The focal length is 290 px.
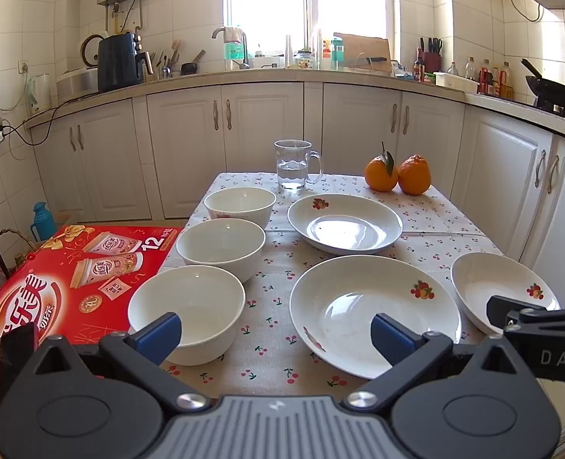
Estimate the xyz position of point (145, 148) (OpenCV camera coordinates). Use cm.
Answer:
(-68.5, -41.5, 132.1)

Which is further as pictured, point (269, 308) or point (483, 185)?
point (483, 185)

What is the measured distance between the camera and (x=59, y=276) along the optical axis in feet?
1.295

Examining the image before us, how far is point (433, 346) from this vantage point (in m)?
0.077

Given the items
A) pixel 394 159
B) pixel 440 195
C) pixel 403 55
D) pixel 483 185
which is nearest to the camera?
pixel 440 195

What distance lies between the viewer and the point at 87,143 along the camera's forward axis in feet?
4.188

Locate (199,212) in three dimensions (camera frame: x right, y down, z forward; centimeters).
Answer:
(-15.6, -3.4, 53.5)

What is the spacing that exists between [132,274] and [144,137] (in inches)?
44.30

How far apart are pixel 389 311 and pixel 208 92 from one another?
4.072 feet

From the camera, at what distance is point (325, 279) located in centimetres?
33.3

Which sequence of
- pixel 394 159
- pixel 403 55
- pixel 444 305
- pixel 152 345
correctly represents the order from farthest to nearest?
pixel 403 55
pixel 394 159
pixel 444 305
pixel 152 345

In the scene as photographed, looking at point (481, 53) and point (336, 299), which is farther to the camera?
point (481, 53)

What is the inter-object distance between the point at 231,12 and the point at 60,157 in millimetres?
1362

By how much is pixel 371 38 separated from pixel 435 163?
87.5 centimetres

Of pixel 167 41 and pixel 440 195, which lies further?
pixel 167 41

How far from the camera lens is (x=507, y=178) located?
0.948 m

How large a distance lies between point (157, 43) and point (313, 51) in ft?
3.183

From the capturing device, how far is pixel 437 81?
1.234 meters

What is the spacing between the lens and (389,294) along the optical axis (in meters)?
0.330

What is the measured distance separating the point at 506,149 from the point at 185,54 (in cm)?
179.3

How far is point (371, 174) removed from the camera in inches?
24.86

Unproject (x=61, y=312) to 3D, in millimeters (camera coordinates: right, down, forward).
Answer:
(-327, 118, 326)

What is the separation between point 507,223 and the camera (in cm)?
96.2
